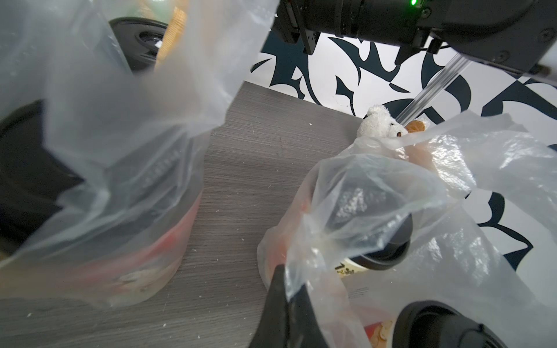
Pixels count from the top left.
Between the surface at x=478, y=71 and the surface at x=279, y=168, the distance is 27.2 inches.
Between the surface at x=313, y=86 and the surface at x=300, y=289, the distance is 24.1 inches.
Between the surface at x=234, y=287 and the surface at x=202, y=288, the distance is 1.4 inches.
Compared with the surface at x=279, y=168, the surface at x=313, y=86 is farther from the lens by 8.8 inches.
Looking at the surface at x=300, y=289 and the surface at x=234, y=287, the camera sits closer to the surface at x=300, y=289.
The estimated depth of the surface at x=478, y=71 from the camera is 23.2 inches.
